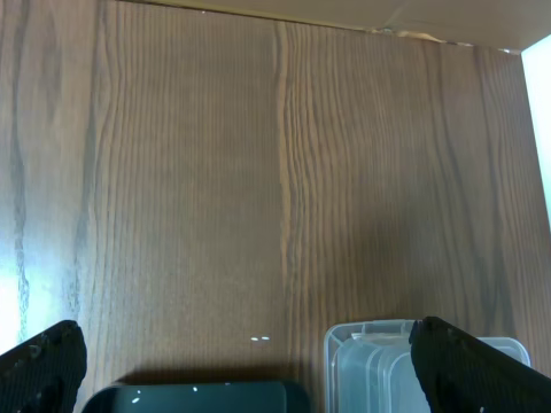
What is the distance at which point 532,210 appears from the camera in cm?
49.1

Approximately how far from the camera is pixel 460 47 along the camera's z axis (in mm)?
508

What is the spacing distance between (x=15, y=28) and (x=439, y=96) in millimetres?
480

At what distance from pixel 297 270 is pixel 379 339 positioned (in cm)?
9.9

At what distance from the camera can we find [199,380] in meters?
0.337

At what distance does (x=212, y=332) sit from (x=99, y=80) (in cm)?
27.2

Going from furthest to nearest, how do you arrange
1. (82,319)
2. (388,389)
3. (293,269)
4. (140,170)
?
1. (293,269)
2. (140,170)
3. (82,319)
4. (388,389)

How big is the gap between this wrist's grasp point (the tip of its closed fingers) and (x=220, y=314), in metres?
0.272

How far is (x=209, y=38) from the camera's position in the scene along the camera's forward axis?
0.404 metres

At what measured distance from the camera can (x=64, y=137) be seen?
1.115 feet

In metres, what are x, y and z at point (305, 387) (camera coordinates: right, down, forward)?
(0.029, 0.176, 0.364)

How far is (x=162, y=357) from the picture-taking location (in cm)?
33.1

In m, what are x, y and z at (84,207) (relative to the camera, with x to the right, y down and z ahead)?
(-0.178, 0.001, 0.334)

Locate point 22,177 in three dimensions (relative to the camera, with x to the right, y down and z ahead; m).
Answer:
(-0.232, -0.027, 0.322)

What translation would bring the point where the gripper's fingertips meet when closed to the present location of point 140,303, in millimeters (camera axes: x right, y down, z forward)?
(-116, 55, 239)

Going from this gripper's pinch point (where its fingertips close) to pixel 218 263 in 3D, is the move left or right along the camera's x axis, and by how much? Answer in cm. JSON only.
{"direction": "left", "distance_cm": 4.8}

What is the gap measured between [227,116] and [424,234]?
258mm

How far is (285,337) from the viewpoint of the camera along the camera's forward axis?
14.50 inches

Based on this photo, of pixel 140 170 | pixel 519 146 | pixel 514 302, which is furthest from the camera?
pixel 519 146

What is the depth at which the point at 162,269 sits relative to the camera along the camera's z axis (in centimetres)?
34.5

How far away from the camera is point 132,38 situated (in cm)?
37.8

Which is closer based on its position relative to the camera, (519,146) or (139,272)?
(139,272)

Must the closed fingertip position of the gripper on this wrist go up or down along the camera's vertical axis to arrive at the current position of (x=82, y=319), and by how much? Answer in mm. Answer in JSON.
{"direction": "down", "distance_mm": 66}

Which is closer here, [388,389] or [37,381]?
[37,381]

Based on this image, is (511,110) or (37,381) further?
(511,110)

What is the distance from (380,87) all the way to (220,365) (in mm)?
359

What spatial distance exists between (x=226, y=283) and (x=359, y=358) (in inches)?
5.39
